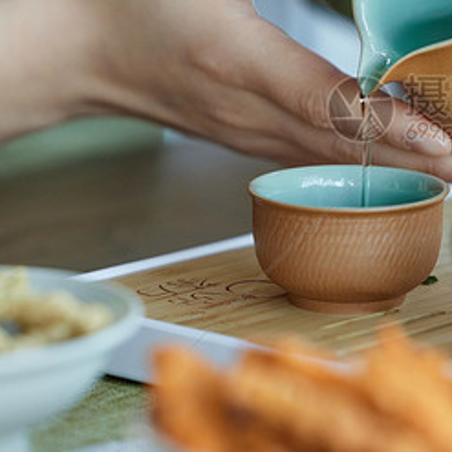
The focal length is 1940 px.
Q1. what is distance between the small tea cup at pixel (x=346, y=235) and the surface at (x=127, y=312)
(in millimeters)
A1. It's about 146 millimeters.

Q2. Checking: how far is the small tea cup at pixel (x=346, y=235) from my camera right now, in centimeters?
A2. Close to 75.5 centimeters.

